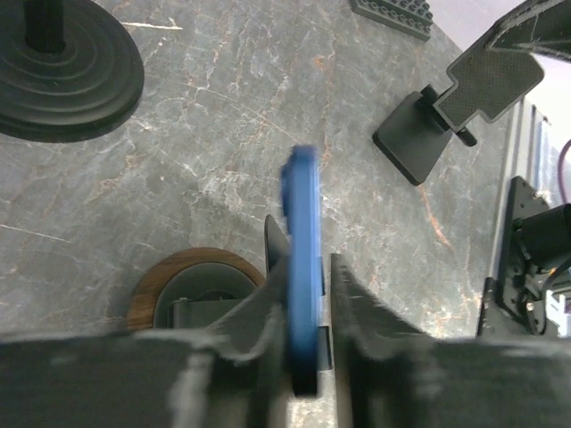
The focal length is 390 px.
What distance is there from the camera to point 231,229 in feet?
0.90

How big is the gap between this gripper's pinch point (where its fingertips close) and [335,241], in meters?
0.17

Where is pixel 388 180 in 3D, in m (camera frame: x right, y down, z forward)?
(0.101, -0.033, 0.369)

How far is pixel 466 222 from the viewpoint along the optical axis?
0.40 m

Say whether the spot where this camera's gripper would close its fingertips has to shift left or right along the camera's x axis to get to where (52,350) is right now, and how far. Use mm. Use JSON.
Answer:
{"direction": "left", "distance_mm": 32}

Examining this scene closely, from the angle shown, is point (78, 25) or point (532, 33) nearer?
point (532, 33)

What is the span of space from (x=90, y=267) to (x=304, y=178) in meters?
0.17

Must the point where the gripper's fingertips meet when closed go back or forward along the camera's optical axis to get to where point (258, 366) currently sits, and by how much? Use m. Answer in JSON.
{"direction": "back", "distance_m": 0.099}

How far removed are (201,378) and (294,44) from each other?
1.272 ft

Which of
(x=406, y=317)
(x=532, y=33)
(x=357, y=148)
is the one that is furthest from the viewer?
(x=357, y=148)

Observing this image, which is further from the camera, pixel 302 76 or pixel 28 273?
pixel 302 76

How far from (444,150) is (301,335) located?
0.41 meters

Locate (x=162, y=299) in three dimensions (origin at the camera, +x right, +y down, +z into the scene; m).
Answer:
(-0.069, 0.048, 0.225)

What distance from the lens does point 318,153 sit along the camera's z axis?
339 mm

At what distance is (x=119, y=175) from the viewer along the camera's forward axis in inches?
9.96

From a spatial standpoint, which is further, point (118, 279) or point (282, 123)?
point (282, 123)

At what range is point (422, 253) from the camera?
13.88 inches

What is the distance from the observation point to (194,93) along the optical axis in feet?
0.99

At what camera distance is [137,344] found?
3.6 centimetres

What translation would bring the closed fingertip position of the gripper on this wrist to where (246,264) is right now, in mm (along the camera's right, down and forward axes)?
(-37, 15, 114)

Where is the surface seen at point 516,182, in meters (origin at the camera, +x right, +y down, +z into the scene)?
(0.297, -0.041, 0.470)

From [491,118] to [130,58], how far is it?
12.12 inches

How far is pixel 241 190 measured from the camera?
11.38 inches

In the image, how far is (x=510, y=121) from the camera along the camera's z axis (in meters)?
0.55

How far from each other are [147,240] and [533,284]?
39.8cm

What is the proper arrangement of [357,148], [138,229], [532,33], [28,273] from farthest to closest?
[357,148]
[138,229]
[28,273]
[532,33]

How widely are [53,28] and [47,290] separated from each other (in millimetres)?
147
